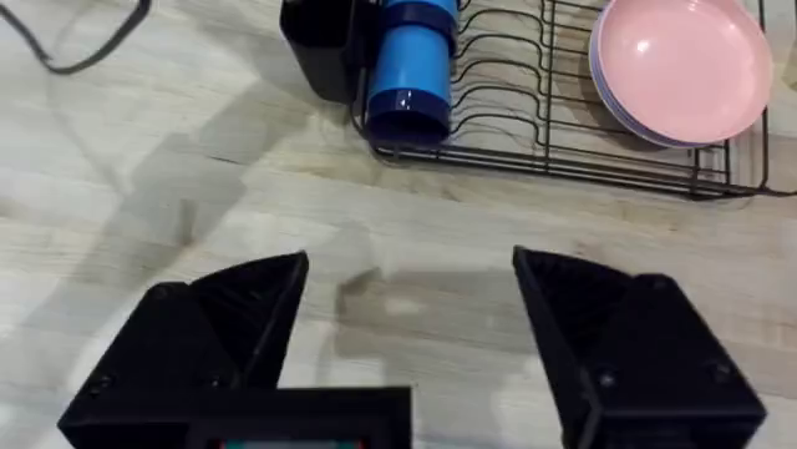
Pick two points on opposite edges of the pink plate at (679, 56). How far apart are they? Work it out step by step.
True size: about 18.1 cm
Opposite edges: (592, 73), (772, 73)
Size in pixels = 772 - 592 = 180 px
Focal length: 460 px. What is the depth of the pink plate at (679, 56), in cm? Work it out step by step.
Distance from the camera = focal length * true size / size in pixels = 460 * 18.1 / 180 = 46.3 cm
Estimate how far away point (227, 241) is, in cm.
43.3
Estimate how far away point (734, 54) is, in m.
0.46
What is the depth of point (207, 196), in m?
0.44
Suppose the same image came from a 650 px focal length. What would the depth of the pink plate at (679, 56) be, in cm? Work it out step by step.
Distance from the camera = focal length * true size / size in pixels = 650 * 18.1 / 180 = 65.4 cm
